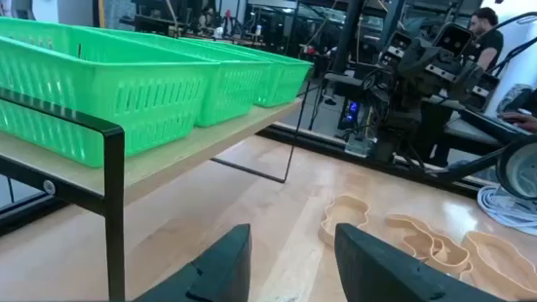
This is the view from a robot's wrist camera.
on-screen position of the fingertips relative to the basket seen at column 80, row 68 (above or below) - Below.
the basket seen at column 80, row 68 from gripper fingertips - 4.5 inches.
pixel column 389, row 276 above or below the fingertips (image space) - Below.
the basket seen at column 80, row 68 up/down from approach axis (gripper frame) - Up by 2.1 inches.
